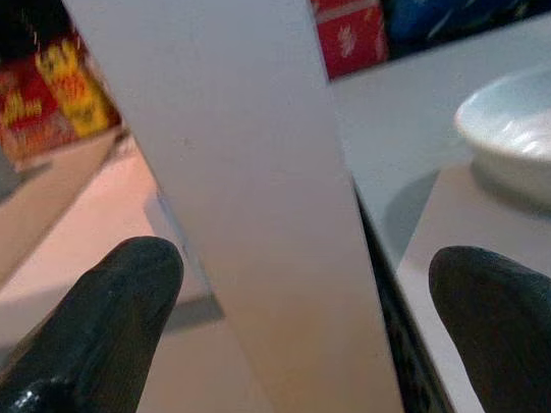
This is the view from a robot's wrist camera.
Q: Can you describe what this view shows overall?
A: Two dark, rounded gripper fingers reach in from the bottom, with a pale upright panel between them. A white bowl sits on a light surface to the right, and colourful red and yellow packaging is at the upper left. A red item and a blue item are at the top, and the picture is somewhat blurry.
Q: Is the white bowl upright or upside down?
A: The bowl is upright, with its open side facing up.
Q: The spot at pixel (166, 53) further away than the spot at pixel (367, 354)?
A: No.
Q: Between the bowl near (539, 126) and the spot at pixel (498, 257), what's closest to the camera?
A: spot at pixel (498, 257)
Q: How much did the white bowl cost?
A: I can't tell what the bowl cost from a photo.
